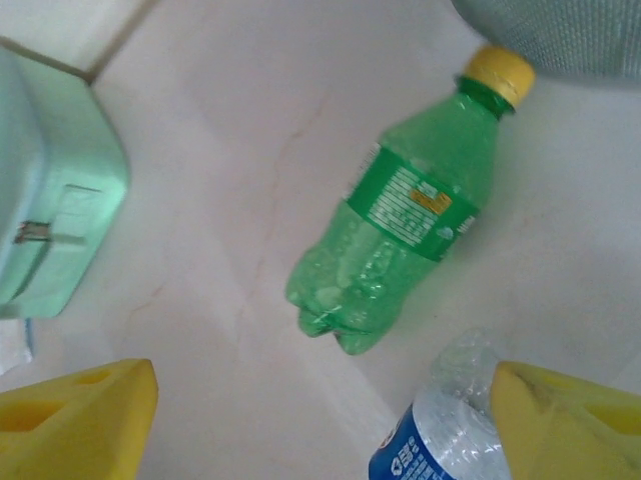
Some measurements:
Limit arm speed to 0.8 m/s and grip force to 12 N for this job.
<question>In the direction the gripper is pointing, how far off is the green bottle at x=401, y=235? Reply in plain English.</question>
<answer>The green bottle at x=401, y=235 lies ahead of the gripper tips, along the gripper axis, by 3.5 inches.</answer>
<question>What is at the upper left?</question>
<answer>A pale green box-like object</answer>
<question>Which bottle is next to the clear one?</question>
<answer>The green bottle is next to the clear bottle.</answer>
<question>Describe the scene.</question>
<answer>A green plastic bottle with a yellow cap lies on a pale surface, with a clear bottle with a blue label near the bottom. A pale green box-like object is at the left and a grey textured object is at the top right. Two yellow gripper fingers show at the bottom corners.</answer>
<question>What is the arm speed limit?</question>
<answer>The arm speed limit is 0.8 m/s.</answer>
